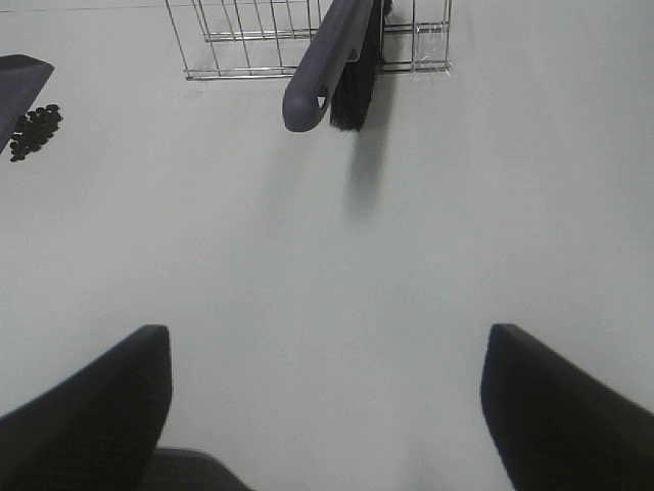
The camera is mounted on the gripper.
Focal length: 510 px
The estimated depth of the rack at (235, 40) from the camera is 63.1 cm.
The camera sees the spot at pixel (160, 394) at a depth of 11.1 cm.
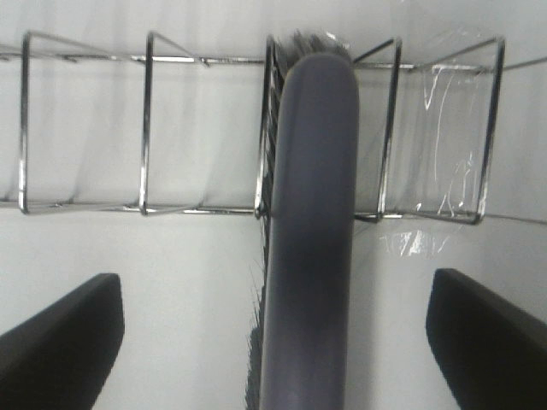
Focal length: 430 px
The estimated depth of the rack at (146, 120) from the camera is 24.6 cm.
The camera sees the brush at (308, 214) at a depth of 13.9 cm.
